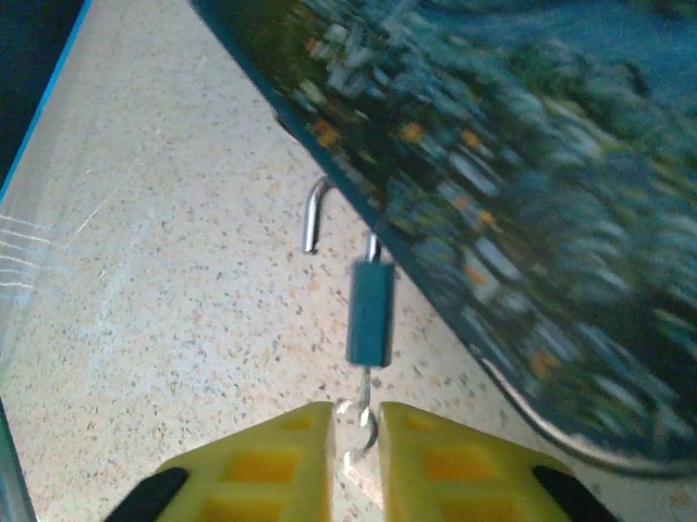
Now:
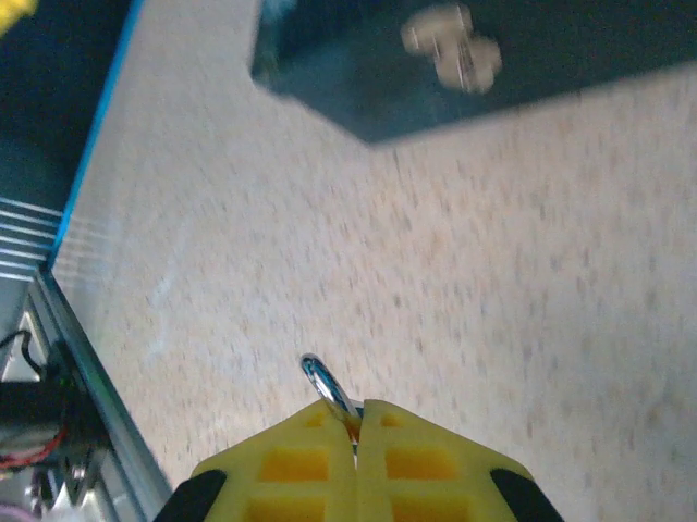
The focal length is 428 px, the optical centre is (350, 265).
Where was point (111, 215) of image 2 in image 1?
[38, 220]
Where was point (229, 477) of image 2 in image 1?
on the gripper
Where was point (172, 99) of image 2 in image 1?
[120, 90]
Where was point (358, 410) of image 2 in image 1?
on the gripper
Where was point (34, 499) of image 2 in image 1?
out of view
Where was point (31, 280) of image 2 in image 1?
out of view
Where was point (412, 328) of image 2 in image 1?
hidden
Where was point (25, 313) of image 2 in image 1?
out of view
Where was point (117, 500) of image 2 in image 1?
out of view
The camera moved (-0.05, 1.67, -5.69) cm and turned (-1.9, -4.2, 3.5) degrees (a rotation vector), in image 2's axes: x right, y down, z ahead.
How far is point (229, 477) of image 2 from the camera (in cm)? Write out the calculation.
Match in image 1: it moves with the camera, so can't triangulate
Depth ≈ 6.2 cm
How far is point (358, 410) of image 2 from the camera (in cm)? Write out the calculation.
Match in image 1: it moves with the camera, so can't triangulate
Depth ≈ 8.4 cm
